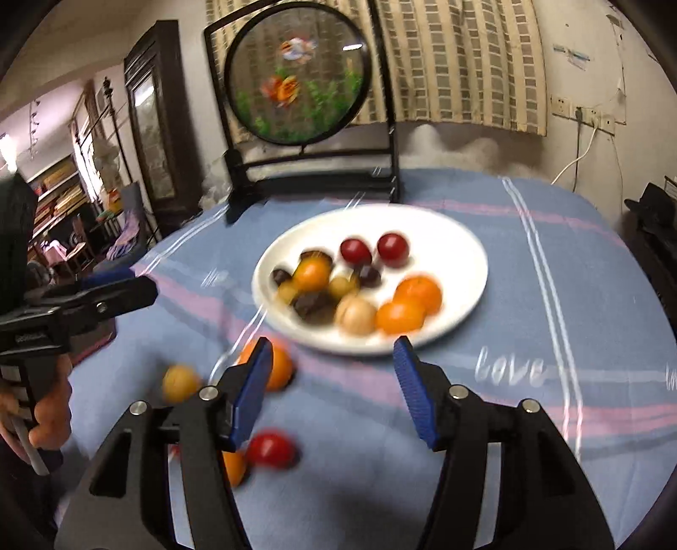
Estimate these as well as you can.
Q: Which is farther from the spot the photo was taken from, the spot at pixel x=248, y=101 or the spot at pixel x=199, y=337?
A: Of the two, the spot at pixel x=248, y=101 and the spot at pixel x=199, y=337, the farther is the spot at pixel x=248, y=101.
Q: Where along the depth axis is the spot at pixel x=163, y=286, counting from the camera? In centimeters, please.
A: From where the picture was taken, the spot at pixel x=163, y=286 is about 35.0cm away.
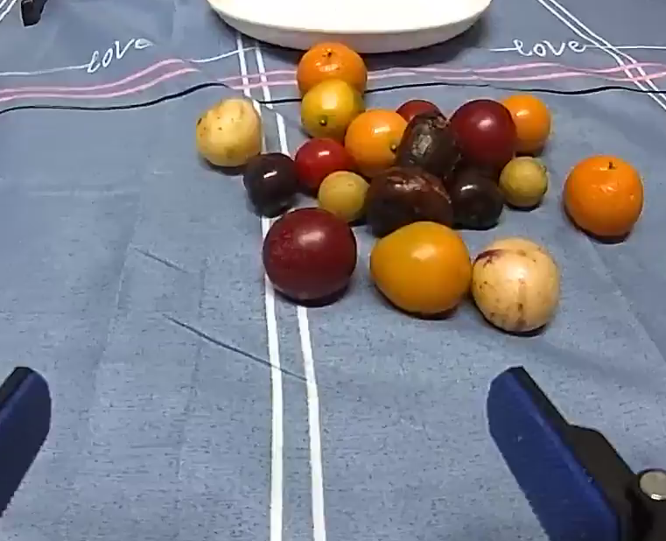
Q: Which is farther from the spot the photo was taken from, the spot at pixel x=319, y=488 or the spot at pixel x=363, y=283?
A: Of the two, the spot at pixel x=319, y=488 and the spot at pixel x=363, y=283, the farther is the spot at pixel x=363, y=283.
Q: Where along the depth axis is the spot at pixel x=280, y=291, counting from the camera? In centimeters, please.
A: From where the picture was taken, the spot at pixel x=280, y=291 is about 22.4cm away.
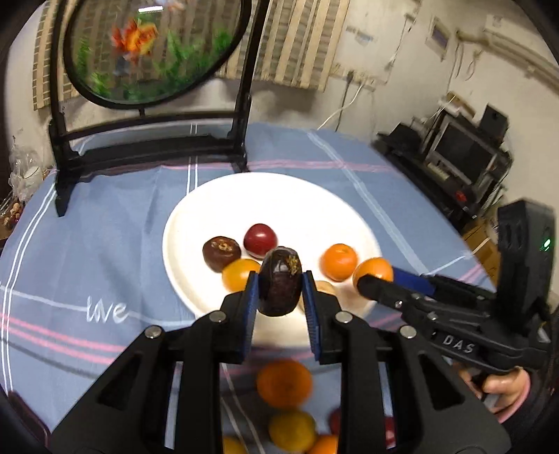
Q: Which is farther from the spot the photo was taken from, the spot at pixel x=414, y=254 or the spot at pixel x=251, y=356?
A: Of the two, the spot at pixel x=414, y=254 and the spot at pixel x=251, y=356, the farther is the spot at pixel x=414, y=254.
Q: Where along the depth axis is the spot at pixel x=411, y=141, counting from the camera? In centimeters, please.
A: From where the picture was taken, the spot at pixel x=411, y=141 is about 99.1cm away.
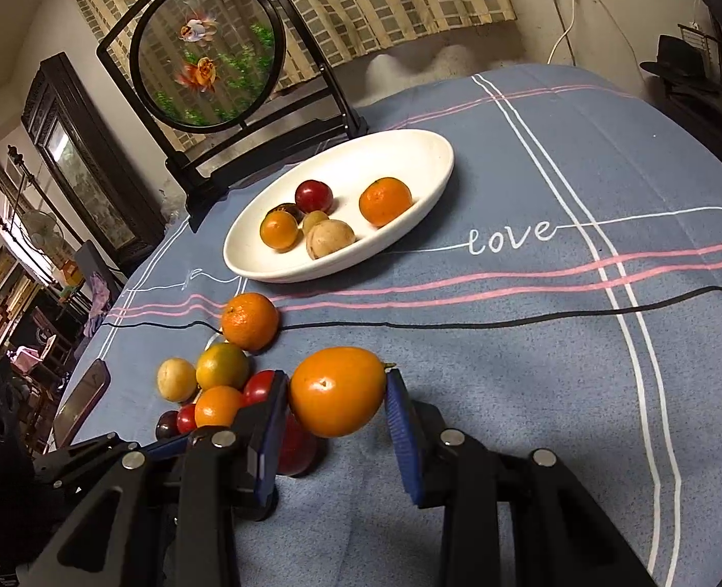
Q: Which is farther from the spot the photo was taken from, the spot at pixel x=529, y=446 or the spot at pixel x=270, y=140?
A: Of the two, the spot at pixel x=529, y=446 and the spot at pixel x=270, y=140, the farther is the spot at pixel x=270, y=140.
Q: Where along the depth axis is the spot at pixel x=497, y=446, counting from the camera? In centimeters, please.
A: From where the picture was taken, the spot at pixel x=497, y=446 is about 12.2cm away.
